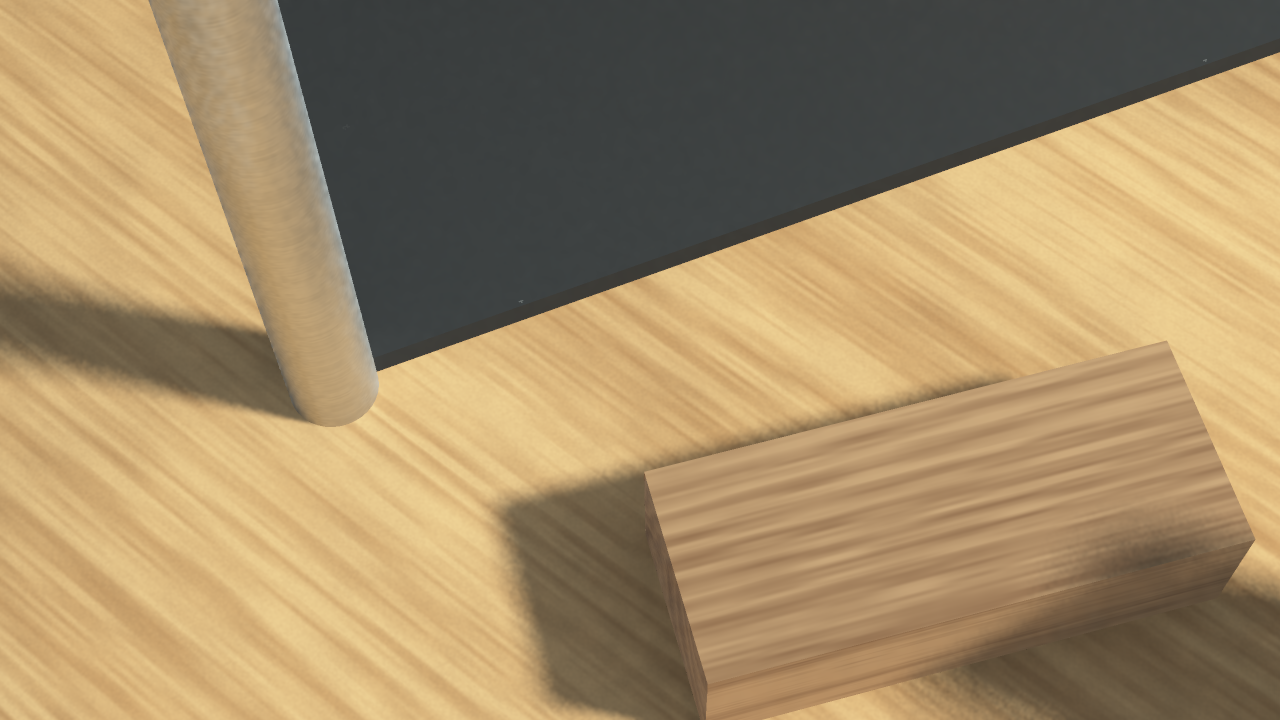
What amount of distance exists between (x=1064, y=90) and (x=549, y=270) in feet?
0.364

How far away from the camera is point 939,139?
16.14 inches

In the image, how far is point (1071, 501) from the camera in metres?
0.350

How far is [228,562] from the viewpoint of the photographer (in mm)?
375

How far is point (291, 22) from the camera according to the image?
42.5 cm

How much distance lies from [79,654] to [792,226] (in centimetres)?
15.7

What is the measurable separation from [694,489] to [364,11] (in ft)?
0.450

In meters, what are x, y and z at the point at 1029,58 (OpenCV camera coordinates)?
(0.079, -0.061, 0.419)

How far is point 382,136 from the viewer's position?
0.412 m

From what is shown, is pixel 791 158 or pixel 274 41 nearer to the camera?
pixel 274 41

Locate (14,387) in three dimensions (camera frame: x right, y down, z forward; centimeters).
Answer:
(-11.9, 0.5, 39.3)

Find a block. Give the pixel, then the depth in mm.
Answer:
(941, 534), 347 mm

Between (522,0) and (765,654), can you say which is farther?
(522,0)

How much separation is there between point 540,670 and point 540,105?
11.7 cm

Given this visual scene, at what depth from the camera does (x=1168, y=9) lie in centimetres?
42.4

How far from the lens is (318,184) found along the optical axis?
12.79 inches

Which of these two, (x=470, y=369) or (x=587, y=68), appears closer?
(x=470, y=369)

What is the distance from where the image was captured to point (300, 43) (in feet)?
1.386
